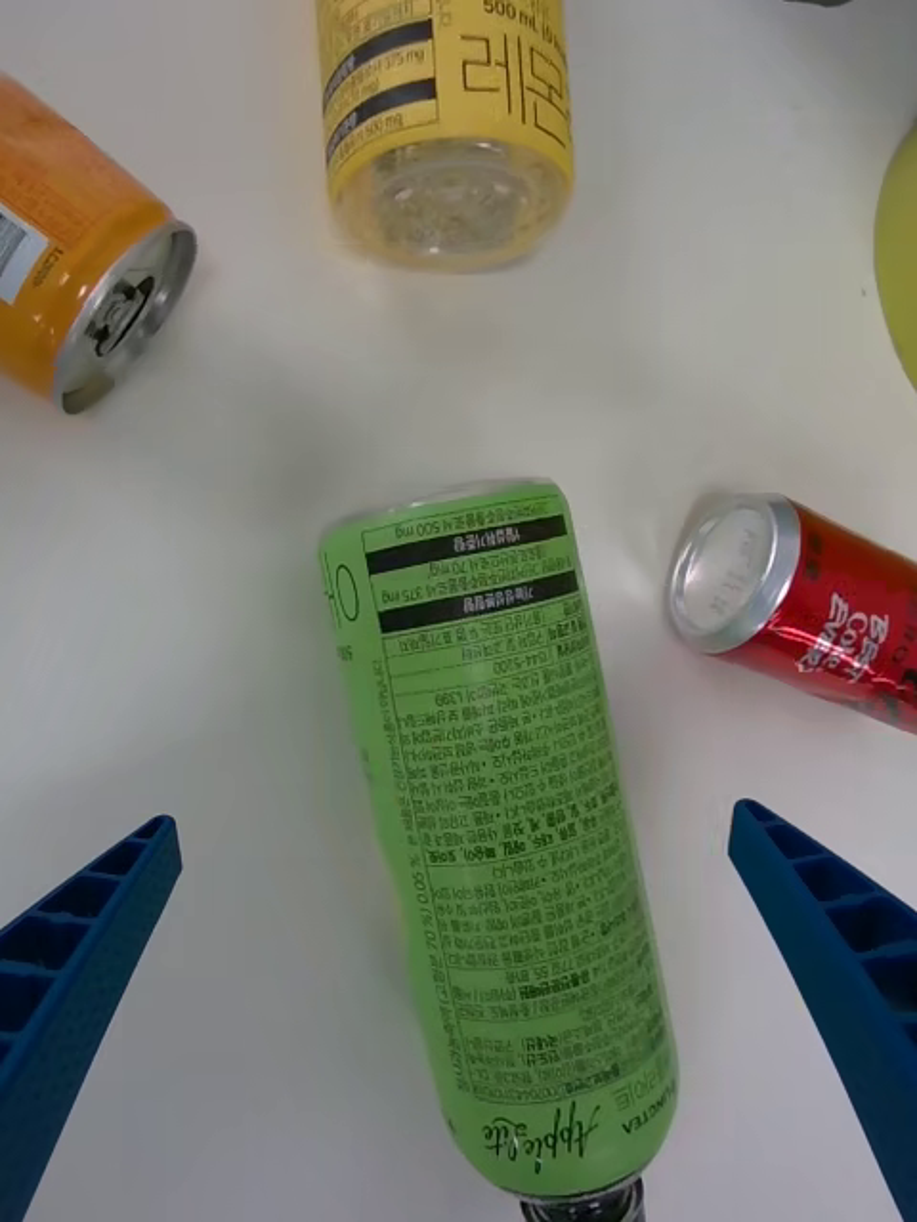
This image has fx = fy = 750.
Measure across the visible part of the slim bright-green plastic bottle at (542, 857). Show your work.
Physical size ≈ 5.7 cm
Edge pixels: (395, 888), (633, 839)
Size in the image = √((633 − 395)² + (888 − 839)²) = 243 px
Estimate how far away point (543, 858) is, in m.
0.161
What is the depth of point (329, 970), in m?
0.207
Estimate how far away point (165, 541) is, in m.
0.197
